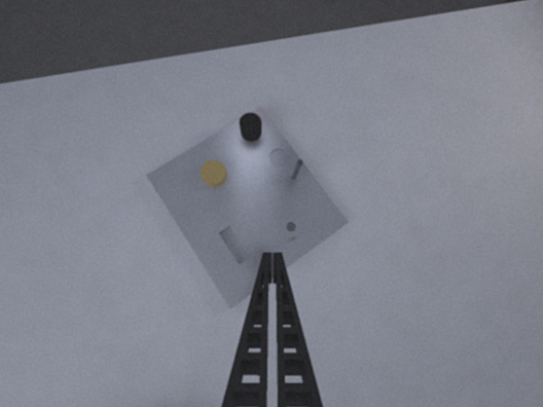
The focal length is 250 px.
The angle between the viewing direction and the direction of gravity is 12°.
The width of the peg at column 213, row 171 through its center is 3.2 cm.
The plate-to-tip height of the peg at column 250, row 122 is 2.4 cm.
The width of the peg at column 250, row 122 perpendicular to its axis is 2.8 cm.
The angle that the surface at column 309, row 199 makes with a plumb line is 90°.
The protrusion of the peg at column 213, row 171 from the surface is 1.1 cm.
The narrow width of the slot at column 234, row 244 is 1.6 cm.
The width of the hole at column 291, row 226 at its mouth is 1.2 cm.
